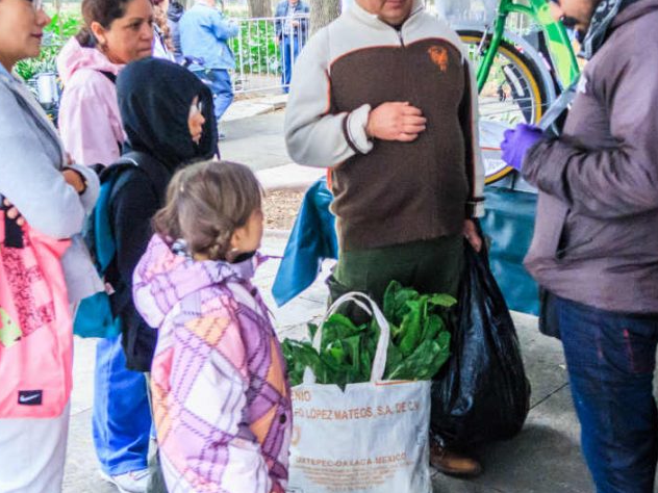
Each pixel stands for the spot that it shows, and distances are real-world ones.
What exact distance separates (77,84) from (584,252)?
62.8 inches

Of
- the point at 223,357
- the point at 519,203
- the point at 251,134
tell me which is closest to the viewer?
the point at 223,357

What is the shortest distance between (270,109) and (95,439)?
29.9 ft

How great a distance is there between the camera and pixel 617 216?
1.73 meters

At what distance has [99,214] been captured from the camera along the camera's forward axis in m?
1.99

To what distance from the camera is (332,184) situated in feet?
8.45

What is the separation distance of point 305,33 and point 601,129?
35.8 feet

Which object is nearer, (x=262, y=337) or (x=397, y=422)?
(x=262, y=337)

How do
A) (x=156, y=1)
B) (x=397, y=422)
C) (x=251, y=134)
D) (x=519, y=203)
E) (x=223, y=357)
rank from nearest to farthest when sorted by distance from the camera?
(x=223, y=357), (x=397, y=422), (x=519, y=203), (x=156, y=1), (x=251, y=134)

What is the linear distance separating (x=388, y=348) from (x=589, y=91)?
37.0 inches

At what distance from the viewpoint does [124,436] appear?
2.63m

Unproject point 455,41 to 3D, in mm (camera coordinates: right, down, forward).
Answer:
(397, -648, 2506)

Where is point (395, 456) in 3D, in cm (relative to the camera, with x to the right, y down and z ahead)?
(18, 58, 225)

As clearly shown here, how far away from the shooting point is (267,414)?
1.71 meters

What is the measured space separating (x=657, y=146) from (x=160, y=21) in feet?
10.7

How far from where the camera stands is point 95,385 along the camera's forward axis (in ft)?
8.44

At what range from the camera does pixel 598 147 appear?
1755 millimetres

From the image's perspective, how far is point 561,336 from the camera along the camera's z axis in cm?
196

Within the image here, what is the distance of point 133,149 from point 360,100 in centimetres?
75

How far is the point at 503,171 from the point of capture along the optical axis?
3.38 m

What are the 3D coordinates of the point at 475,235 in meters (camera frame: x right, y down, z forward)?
(0.48, -0.04, 2.66)

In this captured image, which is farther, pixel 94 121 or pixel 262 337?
pixel 94 121

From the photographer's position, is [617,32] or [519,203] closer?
[617,32]
